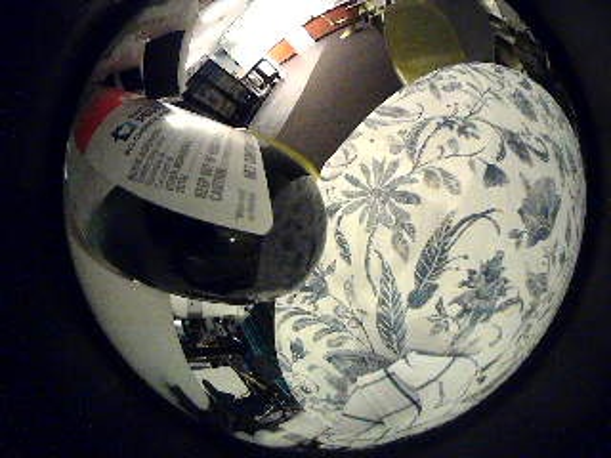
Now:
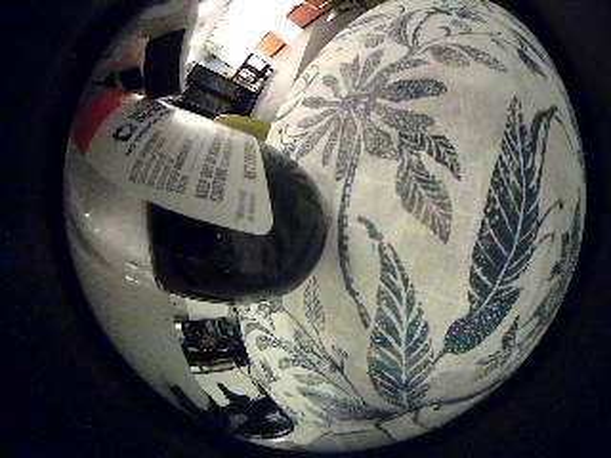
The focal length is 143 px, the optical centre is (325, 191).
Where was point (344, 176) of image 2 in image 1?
[370, 232]
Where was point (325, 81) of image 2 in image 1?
[362, 168]
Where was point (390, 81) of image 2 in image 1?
[398, 188]
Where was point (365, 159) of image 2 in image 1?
[380, 227]
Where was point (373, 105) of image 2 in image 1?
[387, 200]
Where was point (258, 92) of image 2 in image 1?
[264, 97]
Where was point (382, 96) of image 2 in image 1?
[392, 197]
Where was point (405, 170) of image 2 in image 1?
[395, 235]
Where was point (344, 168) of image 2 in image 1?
[370, 228]
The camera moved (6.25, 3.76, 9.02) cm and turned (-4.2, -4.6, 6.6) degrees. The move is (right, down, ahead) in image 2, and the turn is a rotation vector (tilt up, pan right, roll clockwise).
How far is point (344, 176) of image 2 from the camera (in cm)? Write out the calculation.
In image 1: (370, 232)
Lens distortion: small
Corrected for the turn = (370, 232) rotated by (4.2, 4.6, -6.6) degrees = (386, 216)
Parallax in x = 386 - 344 = 42 px
Pixels from centre = 386 - 325 = 61 px
Depth = (focal length * move right - pixels from centre * move ahead) / parallax = (143 * 6.25 - 61 * 9.02) / 42 = (893.75 - 550.22) / 42 = 343.53 / 42 = 8.2 cm
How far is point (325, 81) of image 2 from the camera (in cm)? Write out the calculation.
In image 1: (362, 168)
Lens distortion: too large to triangulate
Estimated depth: about 10.1 cm
